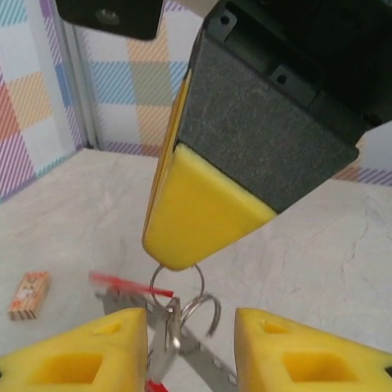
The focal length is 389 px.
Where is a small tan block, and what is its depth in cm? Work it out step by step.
Pixel: (30, 294)
Edges: (18, 319), (41, 270)
Apparent span = sqrt((41 - 18)^2 + (319 - 270)^2) = 54 px
Real span: about 6.1 cm
Depth = focal length * real span / apparent span = 389 * 6.1 / 54 = 43.9 cm
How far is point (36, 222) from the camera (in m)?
0.58
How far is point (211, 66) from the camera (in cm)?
11.2
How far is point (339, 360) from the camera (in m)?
0.07
